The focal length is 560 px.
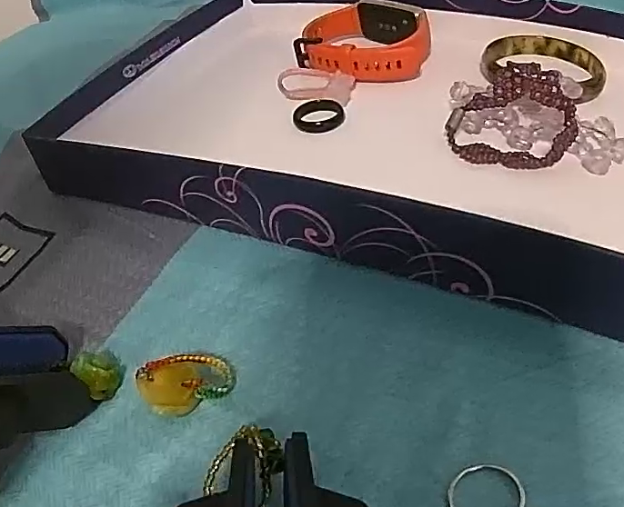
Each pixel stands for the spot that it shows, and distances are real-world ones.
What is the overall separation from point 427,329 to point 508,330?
0.02 meters

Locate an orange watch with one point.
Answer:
(367, 44)

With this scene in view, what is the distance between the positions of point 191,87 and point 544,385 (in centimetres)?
23.2

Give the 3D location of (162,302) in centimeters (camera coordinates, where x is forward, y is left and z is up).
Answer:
(17.7, 4.9, -1.5)

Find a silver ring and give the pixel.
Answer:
(485, 502)

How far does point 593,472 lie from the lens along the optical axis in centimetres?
11.4

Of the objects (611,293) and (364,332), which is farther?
(364,332)

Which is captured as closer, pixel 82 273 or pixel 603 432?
pixel 603 432

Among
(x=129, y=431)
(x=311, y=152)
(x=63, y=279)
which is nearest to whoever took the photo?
(x=129, y=431)

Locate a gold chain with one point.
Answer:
[242,434]

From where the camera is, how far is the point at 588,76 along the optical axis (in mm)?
244

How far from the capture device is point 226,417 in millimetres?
142

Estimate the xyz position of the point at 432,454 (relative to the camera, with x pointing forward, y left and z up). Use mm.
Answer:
(125, -30, -47)

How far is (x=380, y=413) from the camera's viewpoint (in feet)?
0.45

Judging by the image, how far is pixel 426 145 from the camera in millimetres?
215

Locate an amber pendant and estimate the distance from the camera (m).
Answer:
(175, 386), 0.141 m

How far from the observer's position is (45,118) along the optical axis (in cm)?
22.9

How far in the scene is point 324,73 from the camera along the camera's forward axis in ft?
0.86

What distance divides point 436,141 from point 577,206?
0.06 meters

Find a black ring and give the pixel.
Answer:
[317,114]

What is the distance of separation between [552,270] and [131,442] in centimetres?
12.1

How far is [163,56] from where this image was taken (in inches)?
11.23

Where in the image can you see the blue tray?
(443,261)
